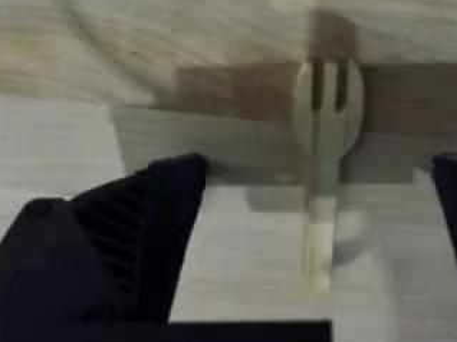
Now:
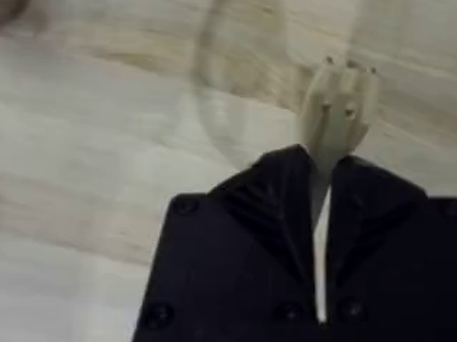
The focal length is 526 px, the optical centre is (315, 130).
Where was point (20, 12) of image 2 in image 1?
out of view
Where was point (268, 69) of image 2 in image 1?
[207, 62]
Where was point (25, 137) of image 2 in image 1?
out of view
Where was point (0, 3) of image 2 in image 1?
out of view
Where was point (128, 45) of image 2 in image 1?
out of view
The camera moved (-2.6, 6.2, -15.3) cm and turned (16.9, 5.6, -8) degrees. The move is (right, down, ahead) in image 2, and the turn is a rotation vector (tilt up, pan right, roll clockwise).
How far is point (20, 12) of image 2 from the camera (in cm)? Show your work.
In image 1: out of view, so can't triangulate
Depth ≈ 31.6 cm
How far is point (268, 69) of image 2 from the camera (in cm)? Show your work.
In image 1: (207, 62)
Lens distortion: small
Corrected for the turn = (207, 62) rotated by (-16.9, -5.6, 8) degrees = (152, 200)
Parallax in y = 200 - 69 = 131 px
Pixels from centre = 200 - 130 = 70 px
Depth = (focal length · move down - pixels from centre · move ahead) / parallax = (526 · 6.2 - 70 · (-15.3)) / 131 = (3261.2 - (-1071)) / 131 = 4332.2 / 131 = 33.1 cm
